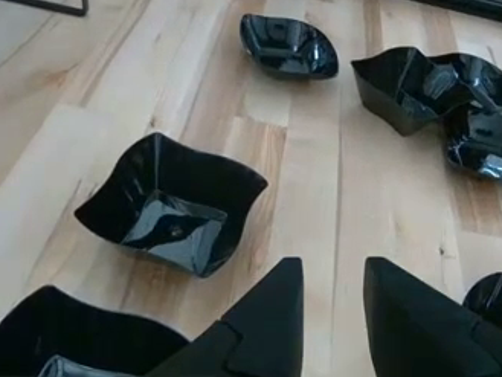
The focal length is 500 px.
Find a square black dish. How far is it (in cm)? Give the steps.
Pixel: (168, 208)
Opposite edges: (111, 176), (241, 228)
Apparent size = sqrt((241 - 111)^2 + (228 - 176)^2) = 140 px
Real size: about 8.5 cm
Distance from the camera = focal length * real size / apparent size = 500 * 8.5 / 140 = 30.4 cm
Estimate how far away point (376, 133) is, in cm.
42.4
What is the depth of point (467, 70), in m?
0.470
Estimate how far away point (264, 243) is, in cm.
32.4
